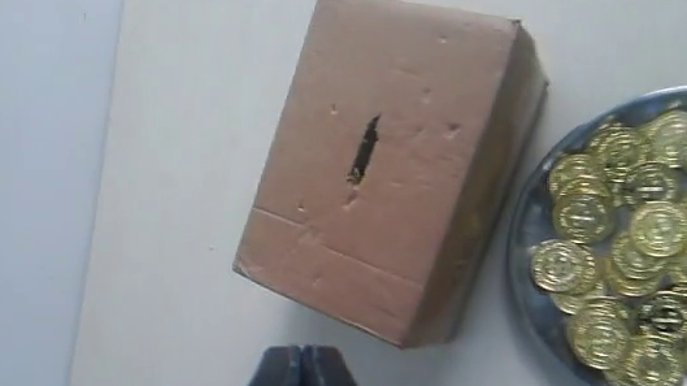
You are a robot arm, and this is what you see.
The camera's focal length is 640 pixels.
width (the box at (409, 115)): 15.8cm
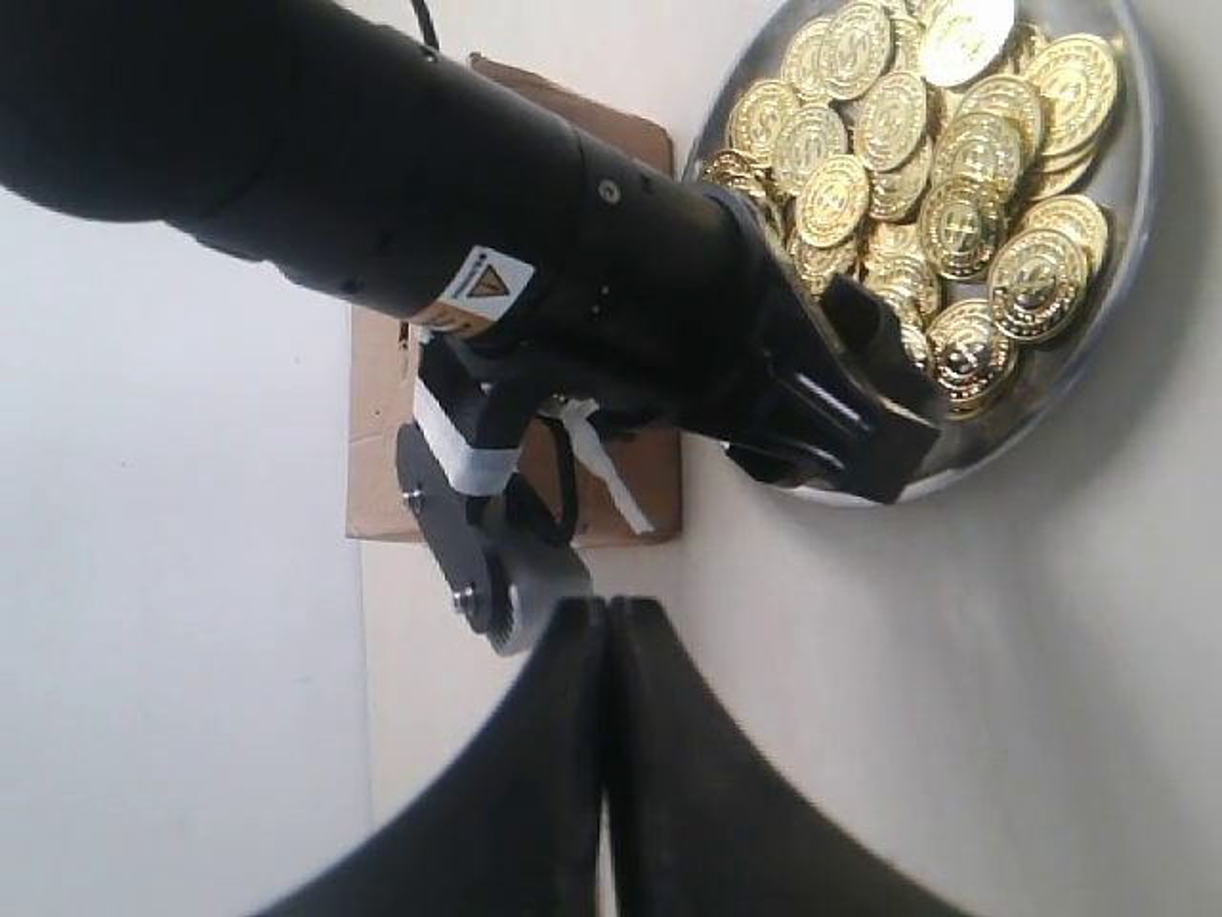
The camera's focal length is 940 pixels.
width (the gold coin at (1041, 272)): 2.9cm
